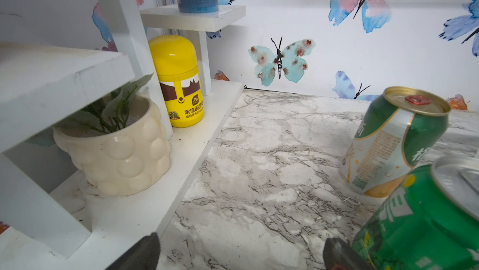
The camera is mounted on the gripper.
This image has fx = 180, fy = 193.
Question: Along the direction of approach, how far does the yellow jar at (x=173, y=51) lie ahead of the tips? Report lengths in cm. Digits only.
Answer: 20.7

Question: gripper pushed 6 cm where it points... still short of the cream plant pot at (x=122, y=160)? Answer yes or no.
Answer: yes

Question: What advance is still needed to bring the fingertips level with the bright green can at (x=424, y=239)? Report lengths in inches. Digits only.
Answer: 0.3

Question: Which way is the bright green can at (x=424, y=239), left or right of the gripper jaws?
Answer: right

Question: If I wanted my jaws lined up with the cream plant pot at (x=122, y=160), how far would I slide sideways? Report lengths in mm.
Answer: left: 117

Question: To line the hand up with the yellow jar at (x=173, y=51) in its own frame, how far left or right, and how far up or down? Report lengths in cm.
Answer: left: 9.1, up: 8.3

